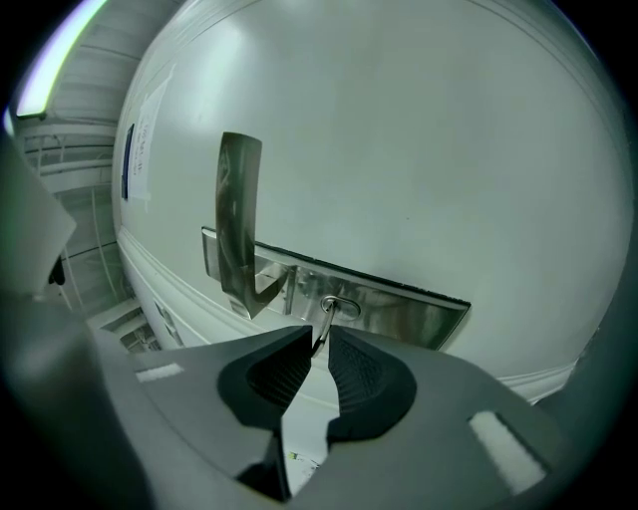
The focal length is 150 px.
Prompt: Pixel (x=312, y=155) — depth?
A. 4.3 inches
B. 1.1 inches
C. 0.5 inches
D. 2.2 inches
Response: A.

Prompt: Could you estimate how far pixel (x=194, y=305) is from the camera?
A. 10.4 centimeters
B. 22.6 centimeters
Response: B.

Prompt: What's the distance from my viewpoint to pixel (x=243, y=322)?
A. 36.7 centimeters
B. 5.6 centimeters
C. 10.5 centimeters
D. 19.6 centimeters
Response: D.

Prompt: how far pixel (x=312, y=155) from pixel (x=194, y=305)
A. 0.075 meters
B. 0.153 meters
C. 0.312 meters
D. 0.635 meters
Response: C.

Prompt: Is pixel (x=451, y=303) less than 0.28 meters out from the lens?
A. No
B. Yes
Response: B.

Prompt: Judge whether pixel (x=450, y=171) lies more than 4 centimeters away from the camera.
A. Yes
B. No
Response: A.

